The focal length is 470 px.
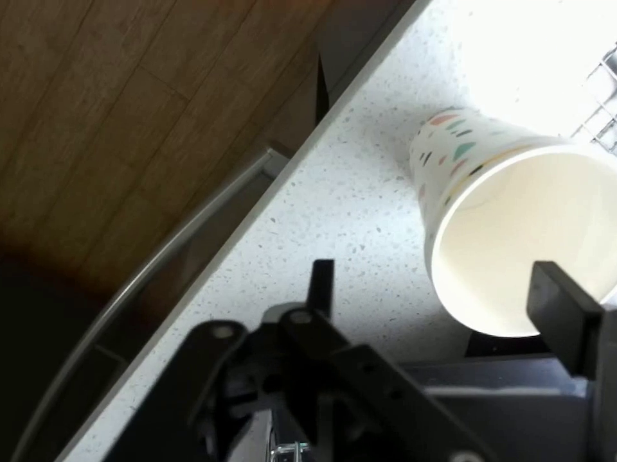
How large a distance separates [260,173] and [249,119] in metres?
0.85

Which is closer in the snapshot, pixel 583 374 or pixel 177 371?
pixel 177 371

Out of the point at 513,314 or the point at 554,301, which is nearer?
the point at 554,301

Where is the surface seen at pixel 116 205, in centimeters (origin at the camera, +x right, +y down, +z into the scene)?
(-51.0, -7.0, 130.0)

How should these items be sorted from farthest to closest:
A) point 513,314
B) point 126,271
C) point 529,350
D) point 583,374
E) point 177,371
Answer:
point 126,271 → point 529,350 → point 513,314 → point 583,374 → point 177,371

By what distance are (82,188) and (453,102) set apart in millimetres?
1209

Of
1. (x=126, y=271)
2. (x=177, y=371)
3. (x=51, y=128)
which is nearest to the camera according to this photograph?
(x=177, y=371)

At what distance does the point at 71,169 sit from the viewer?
1257 mm

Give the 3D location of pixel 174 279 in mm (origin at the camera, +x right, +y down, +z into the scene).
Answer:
(-351, 128, 1273)

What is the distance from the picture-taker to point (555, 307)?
0.14 meters

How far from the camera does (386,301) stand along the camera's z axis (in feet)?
1.11

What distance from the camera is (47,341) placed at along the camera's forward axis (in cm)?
113.0

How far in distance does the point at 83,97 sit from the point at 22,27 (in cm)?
18.1

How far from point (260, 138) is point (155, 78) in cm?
28.0

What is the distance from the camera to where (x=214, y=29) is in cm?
110.1

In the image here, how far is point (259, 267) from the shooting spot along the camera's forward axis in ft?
1.07

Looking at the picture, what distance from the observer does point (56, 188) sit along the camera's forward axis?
4.202 ft

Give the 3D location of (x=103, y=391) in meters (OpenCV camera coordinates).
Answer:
(-0.356, 0.281, 0.854)

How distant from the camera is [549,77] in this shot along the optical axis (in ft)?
0.87

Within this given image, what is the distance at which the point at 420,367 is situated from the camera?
0.29 metres

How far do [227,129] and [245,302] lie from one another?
0.93 meters

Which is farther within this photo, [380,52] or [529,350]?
[529,350]

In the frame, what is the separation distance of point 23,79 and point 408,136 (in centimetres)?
117.2
